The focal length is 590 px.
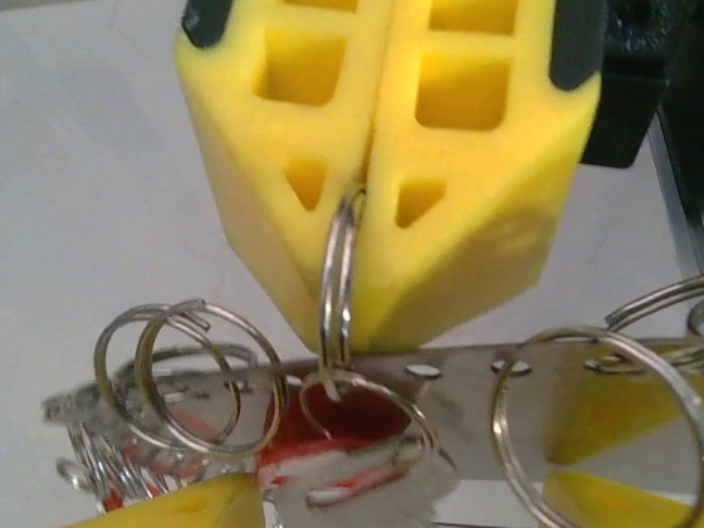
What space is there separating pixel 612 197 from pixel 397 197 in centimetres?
32.3

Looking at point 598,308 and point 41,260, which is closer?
point 598,308

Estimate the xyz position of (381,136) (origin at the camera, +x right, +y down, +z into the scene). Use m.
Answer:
(0.003, -0.014, 0.066)

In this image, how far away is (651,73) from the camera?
11.5 cm

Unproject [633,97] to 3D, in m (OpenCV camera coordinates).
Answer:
(0.058, -0.034, 0.118)

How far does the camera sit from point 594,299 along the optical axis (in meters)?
0.307

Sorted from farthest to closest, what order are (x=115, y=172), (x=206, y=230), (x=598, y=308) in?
1. (x=115, y=172)
2. (x=206, y=230)
3. (x=598, y=308)

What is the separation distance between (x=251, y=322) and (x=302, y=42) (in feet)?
0.914

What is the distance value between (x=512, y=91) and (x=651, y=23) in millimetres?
65

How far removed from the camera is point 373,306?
2.49 inches

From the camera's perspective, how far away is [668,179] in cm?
34.6

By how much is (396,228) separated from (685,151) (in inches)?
13.72

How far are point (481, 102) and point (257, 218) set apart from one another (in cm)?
3.0

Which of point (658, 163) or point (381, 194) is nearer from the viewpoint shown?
point (381, 194)

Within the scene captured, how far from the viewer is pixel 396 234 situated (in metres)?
0.063

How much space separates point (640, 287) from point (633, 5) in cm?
23.0

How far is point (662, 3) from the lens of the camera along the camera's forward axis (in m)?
0.107

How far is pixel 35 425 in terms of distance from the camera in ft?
1.095

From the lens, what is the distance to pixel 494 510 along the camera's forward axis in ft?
0.829

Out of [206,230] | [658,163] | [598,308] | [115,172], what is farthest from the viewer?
[115,172]

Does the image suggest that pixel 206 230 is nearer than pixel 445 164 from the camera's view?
No

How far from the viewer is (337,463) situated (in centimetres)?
8.4

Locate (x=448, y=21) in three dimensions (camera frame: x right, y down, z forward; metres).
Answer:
(0.012, -0.031, 0.075)
